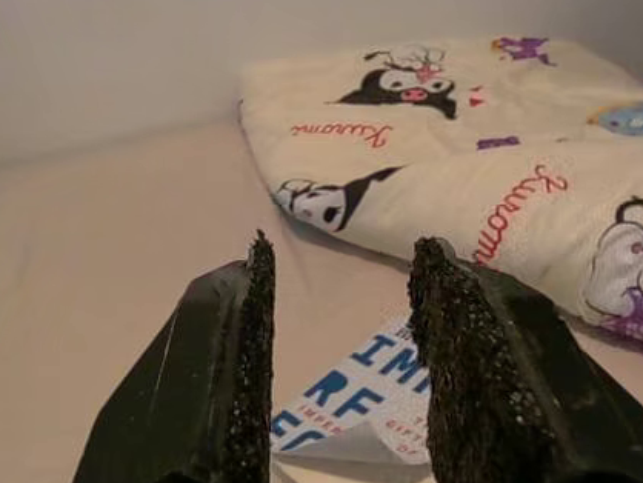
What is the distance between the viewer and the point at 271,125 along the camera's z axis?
93.4 cm

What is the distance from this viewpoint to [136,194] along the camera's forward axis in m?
0.88

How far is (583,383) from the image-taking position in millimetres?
69

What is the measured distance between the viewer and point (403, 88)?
99.0 cm

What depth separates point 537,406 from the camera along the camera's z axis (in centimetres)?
6.6

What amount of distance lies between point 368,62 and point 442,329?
100.6cm

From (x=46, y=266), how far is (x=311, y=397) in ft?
1.36

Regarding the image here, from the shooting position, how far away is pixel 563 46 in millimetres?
1081

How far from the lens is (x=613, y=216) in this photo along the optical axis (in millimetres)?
564

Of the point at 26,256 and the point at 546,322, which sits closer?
the point at 546,322

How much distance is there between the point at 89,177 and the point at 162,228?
205mm

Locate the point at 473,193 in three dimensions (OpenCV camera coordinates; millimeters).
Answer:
(151, -49, 637)

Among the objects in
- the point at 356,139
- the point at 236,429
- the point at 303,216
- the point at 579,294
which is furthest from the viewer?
the point at 356,139

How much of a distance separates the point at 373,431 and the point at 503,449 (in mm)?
369

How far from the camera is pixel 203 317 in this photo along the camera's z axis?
0.08m

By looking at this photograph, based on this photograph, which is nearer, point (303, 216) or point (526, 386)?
point (526, 386)

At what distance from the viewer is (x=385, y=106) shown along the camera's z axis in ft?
3.10

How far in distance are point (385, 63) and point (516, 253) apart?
54.6 cm

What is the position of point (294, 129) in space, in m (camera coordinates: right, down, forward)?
(-0.039, -0.162, 0.909)

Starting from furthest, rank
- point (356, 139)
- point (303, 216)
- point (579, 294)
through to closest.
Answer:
1. point (356, 139)
2. point (303, 216)
3. point (579, 294)

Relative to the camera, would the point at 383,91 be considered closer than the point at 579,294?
No

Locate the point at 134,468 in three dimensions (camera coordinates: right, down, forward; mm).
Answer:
(-18, 22, 61)

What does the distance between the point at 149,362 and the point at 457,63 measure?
1034mm
